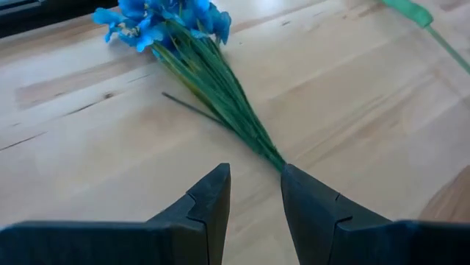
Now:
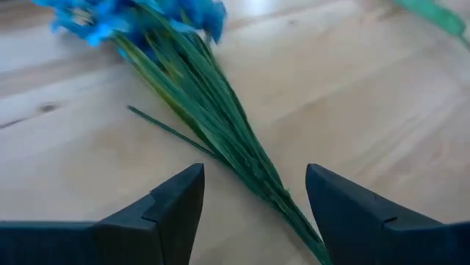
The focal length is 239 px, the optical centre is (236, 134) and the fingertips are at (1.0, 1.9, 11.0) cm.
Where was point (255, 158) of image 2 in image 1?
[252, 124]
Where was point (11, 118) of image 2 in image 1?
[85, 103]
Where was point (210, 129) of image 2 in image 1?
[220, 106]
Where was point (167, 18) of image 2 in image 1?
[187, 28]
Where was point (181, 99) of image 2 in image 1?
[199, 85]
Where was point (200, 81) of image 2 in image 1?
[212, 72]
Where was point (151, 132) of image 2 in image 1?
[178, 110]
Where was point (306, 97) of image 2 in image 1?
[294, 81]
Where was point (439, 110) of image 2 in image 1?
[404, 88]
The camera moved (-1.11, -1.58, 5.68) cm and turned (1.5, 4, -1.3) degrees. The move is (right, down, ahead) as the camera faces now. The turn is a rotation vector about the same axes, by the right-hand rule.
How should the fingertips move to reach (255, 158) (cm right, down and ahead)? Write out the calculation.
Same point in image 1: (252, 124)
Lens distortion: small
Without the rotation = (252, 124) rotated by (-1.5, -4, 1.3) degrees = (235, 130)
Shift in y = 130 - 158 = -28 px
Pixels from centre = 130 - 134 = -4 px
Depth = (focal length * move down - pixels from centre * move ahead) / shift = (239 * (-1.58) - (-4) * 5.68) / (-28) = (-377.62 - (-22.72)) / (-28) = -354.9 / (-28) = 12.7 cm
Right of the camera = (x - centre x) * depth / focal length = (255 - 236) * 12.7 / 239 = 1.0 cm
Down from the camera = (y - centre y) * depth / focal length = (158 - 134) * 12.7 / 239 = 1.3 cm
From the fingertips = (right, down, depth) - fingertips = (1.0, 1.3, 12.7) - (1.0, 1.9, 11.0) = (0.0, -0.6, 1.7) cm
Between the fingers? no
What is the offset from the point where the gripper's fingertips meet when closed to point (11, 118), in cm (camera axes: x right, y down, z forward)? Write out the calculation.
Same point in image 1: (85, 103)
Lens distortion: small
Without the rotation = (85, 103) rotated by (-1.5, -4, 1.3) degrees = (62, 104)
Shift in x = 62 - 11 = 51 px
Pixels from centre = 62 - 236 = -174 px
Depth = (focal length * move right - pixels from centre * move ahead) / shift = (239 * (-1.11) - (-174) * 5.68) / 51 = (-265.29 - (-988.32)) / 51 = 723.03 / 51 = 14.2 cm
Right of the camera ≈ -13.6 cm
Down from the camera ≈ -0.9 cm
From the fingertips = (right, down, depth) - fingertips = (-13.6, -0.9, 14.2) - (1.0, 1.9, 11.0) = (-14.6, -2.8, 3.2) cm
Between the fingers? no
